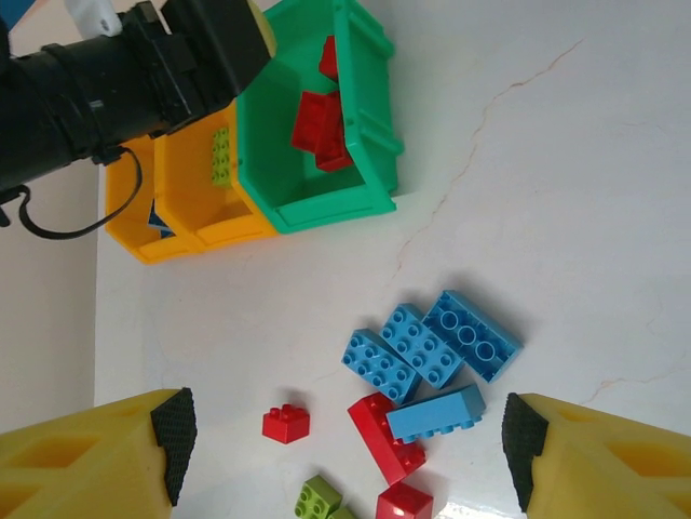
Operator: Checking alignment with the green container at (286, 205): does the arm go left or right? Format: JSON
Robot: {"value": "left"}
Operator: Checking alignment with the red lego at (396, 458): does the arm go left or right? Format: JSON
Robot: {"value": "right"}
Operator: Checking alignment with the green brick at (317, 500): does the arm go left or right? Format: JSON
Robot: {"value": "left"}
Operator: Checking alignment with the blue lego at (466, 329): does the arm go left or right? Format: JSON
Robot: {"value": "right"}
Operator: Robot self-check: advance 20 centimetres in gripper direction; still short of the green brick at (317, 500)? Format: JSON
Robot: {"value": false}
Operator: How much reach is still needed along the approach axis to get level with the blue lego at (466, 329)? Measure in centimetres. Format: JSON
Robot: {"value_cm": 17.8}
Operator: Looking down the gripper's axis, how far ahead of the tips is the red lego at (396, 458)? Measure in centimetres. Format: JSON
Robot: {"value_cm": 14.1}
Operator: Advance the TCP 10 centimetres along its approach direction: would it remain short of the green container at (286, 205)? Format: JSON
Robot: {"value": true}
